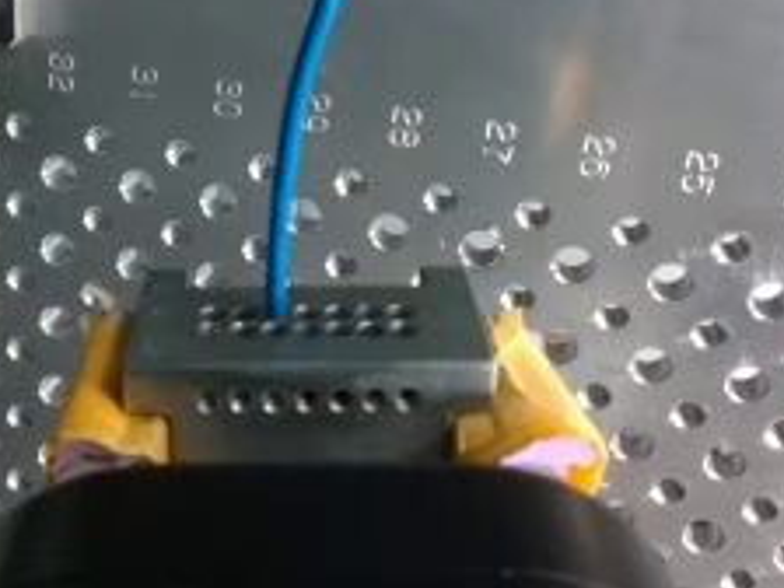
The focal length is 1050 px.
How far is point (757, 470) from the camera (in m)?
0.233
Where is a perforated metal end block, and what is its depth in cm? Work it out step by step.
Position in the image: (341, 383)
Edges: (127, 365), (491, 365)
Apparent size = 491 - 127 = 364 px
Physical size ~ 4.0 cm
Depth = focal length * physical size / apparent size = 1050 * 4.0 / 364 = 11.5 cm
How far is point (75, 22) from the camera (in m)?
0.236
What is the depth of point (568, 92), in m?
0.215
